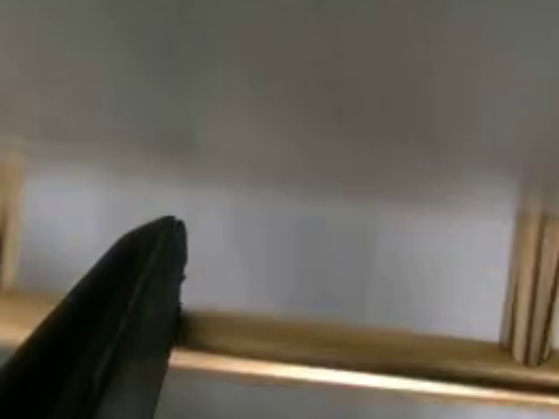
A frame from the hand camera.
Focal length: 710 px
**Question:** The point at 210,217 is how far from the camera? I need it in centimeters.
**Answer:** 52.0 centimeters.

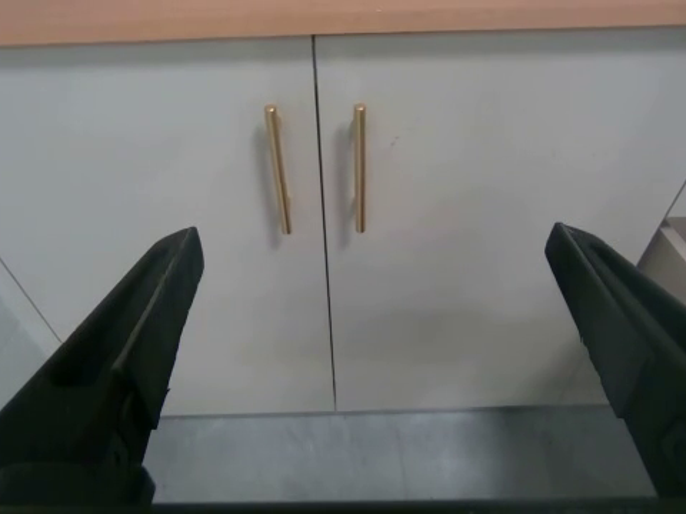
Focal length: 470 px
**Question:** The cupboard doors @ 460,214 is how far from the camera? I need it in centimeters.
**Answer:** 55.5 centimeters.

